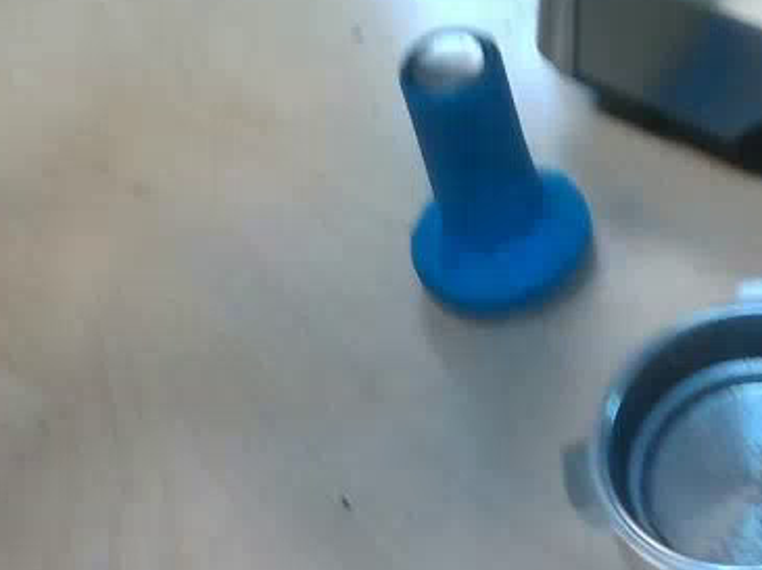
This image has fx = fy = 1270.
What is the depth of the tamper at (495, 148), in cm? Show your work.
True span ~ 7.0 cm
Edges: (487, 35), (507, 314)
Span in pixels = sqrt((507 - 487)**2 + (314 - 35)**2) = 280 px
Distance from the camera = focal length * true span / span in pixels = 1270 * 7.0 / 280 = 31.8 cm
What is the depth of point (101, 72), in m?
0.453
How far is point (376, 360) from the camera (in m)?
0.349
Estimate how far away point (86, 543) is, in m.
0.335
